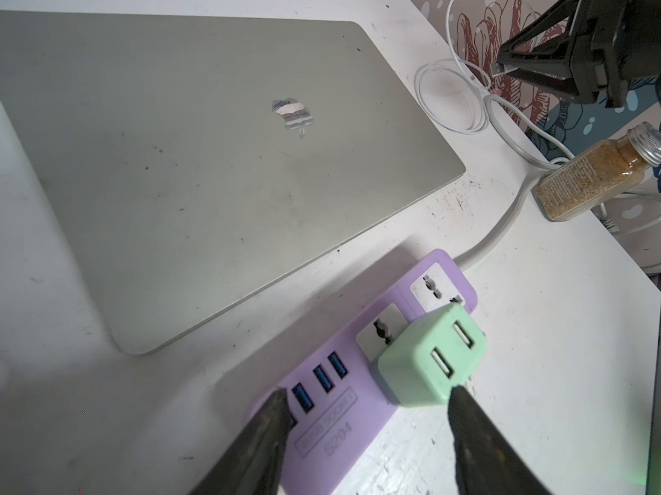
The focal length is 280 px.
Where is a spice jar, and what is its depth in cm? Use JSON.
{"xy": [608, 169], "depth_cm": 28.6}
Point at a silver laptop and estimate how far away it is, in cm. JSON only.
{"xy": [223, 143], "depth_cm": 18.6}
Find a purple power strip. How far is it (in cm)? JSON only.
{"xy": [333, 432], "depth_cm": 12.9}
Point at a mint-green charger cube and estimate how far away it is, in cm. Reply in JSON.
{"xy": [429, 359], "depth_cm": 11.5}
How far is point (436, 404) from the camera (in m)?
0.11
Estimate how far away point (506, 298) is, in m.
0.26
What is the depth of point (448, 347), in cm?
12.0
